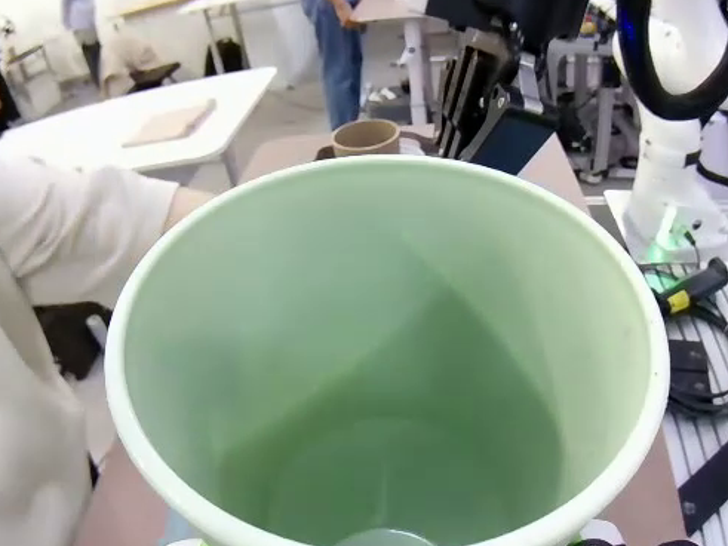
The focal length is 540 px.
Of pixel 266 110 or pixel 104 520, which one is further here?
pixel 266 110

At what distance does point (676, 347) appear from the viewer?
71.0 centimetres

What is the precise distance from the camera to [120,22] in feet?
12.562

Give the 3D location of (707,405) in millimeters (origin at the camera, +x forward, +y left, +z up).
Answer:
(630, -480, -176)

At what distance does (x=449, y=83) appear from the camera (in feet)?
0.986

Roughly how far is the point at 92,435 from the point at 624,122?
3196mm

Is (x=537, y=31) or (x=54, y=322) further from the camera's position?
(x=54, y=322)

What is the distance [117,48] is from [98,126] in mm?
2550

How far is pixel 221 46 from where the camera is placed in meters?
3.730

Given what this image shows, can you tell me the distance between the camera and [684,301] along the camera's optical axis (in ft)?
2.473

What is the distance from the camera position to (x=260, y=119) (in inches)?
140.64

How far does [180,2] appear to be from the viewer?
12.077ft

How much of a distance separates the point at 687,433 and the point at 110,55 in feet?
13.110

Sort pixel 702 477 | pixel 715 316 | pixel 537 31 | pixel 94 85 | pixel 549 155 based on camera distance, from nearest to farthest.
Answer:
pixel 537 31, pixel 702 477, pixel 715 316, pixel 549 155, pixel 94 85

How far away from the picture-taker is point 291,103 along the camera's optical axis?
373.4 cm

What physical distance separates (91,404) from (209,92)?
3.653 ft

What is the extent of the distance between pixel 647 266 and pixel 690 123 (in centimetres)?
26.4

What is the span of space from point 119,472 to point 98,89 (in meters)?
5.403

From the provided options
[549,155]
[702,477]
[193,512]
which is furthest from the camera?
[549,155]

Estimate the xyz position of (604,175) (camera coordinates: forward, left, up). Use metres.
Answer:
(2.568, -1.231, 0.512)

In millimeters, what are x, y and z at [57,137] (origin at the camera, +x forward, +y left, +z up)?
(1493, 969, 446)

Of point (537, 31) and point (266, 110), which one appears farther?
point (266, 110)

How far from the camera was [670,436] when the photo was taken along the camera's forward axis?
62.0 centimetres
